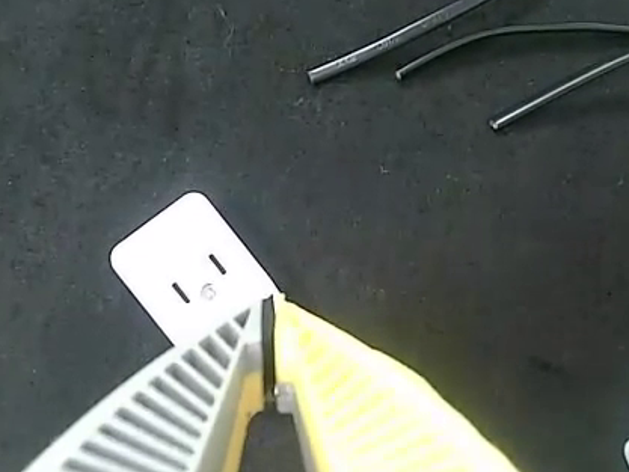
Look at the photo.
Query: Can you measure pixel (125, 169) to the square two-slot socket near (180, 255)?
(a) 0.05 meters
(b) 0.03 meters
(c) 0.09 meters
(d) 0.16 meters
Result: b
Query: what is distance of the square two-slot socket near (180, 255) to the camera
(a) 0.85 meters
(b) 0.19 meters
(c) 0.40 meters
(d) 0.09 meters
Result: b
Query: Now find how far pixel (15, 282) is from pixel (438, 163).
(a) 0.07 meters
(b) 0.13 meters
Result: b
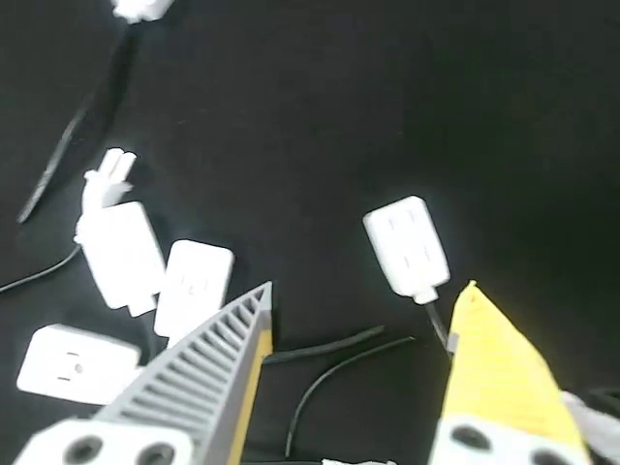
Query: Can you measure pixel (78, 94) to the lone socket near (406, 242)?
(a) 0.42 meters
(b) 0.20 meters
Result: b
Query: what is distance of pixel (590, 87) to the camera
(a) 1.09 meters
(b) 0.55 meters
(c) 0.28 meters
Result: c
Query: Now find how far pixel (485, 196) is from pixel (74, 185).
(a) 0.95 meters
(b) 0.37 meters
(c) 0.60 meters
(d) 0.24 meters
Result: d
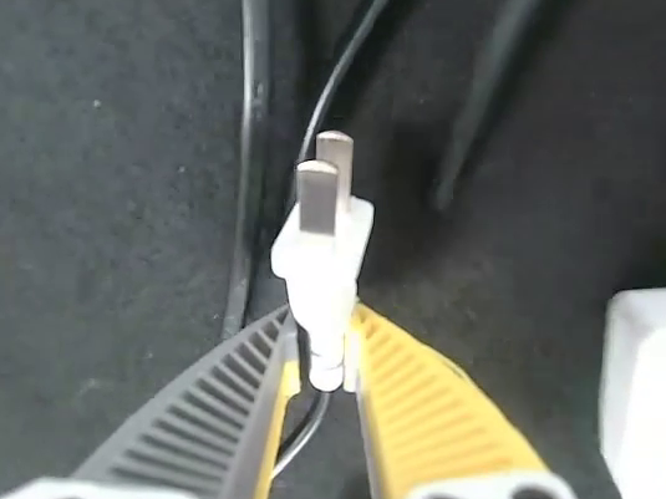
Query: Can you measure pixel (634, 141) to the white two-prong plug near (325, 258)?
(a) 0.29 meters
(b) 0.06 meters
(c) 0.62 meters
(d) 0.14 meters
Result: b
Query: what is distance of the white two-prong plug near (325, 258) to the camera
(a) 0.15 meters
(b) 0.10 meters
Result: b
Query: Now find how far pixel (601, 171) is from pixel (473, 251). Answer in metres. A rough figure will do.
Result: 0.03 meters
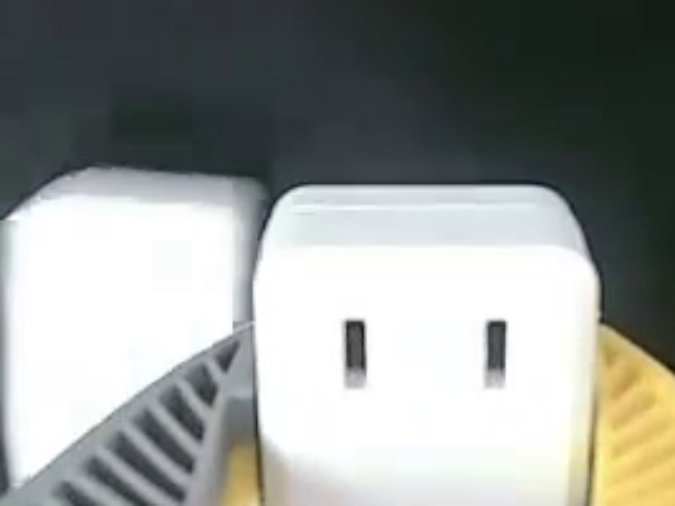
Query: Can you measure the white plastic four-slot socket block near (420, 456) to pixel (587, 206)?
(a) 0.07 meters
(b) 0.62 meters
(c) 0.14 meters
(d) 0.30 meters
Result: a
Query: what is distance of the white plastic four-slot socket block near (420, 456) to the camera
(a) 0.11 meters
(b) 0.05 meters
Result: a
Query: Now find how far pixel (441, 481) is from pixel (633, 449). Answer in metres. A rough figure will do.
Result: 0.02 meters
